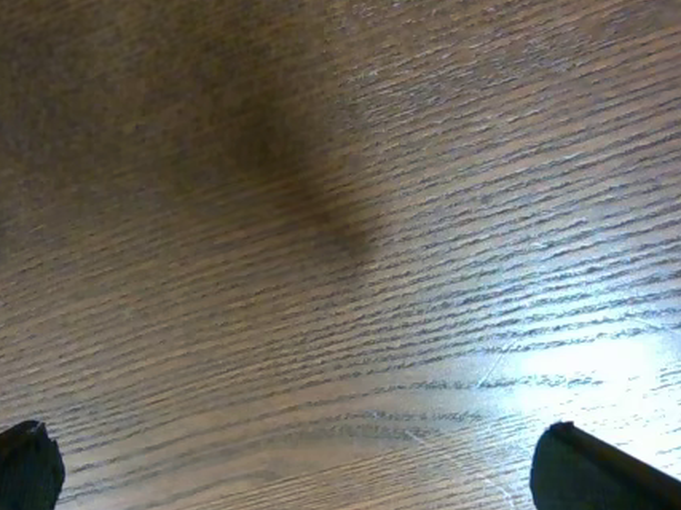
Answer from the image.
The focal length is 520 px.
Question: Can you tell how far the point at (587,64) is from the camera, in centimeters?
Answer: 12.7 centimeters.

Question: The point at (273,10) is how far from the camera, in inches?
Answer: 4.7 inches.

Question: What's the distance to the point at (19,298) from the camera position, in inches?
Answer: 5.2 inches.

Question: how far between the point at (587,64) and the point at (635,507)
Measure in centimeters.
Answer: 9.8 centimeters.

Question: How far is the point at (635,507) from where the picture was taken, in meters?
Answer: 0.072 meters.

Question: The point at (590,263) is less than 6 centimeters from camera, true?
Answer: No.

